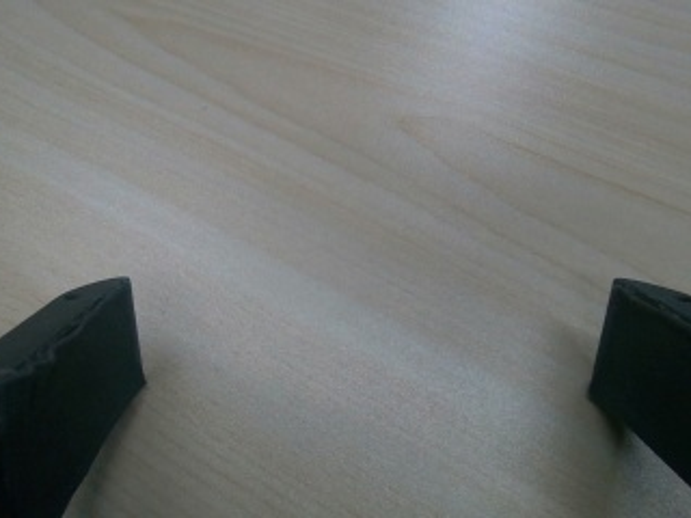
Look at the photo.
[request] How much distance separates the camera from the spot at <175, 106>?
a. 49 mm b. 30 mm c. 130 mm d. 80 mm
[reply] c
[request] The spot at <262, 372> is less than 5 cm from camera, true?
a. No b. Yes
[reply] a
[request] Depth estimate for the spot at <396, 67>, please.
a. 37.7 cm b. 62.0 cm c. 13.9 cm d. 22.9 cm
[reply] c
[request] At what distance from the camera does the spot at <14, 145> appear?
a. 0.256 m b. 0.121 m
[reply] b
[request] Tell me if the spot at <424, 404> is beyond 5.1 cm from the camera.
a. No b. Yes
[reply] b
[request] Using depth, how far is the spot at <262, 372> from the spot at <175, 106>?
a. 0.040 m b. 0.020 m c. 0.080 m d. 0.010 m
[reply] c
